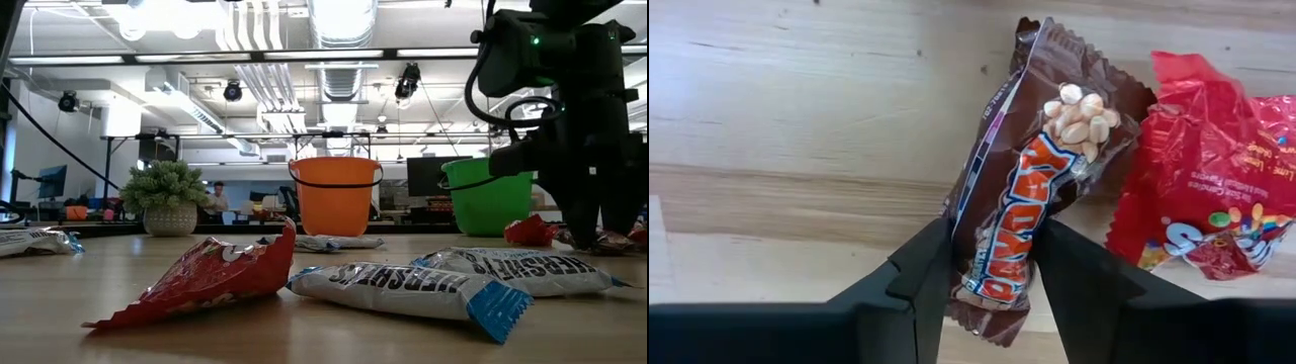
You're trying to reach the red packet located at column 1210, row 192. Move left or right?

right

